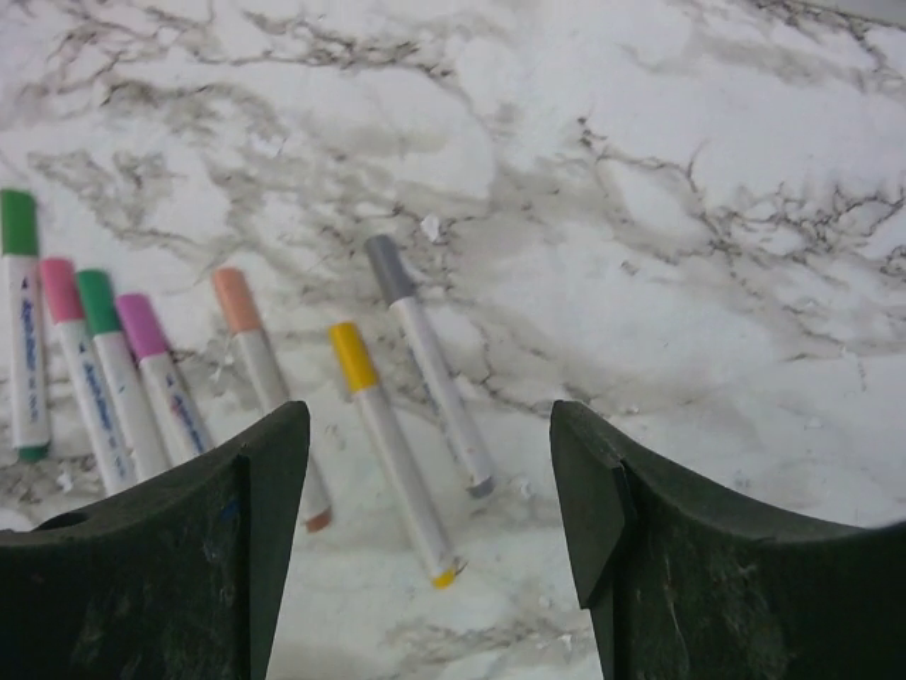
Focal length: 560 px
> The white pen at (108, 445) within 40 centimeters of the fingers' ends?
yes
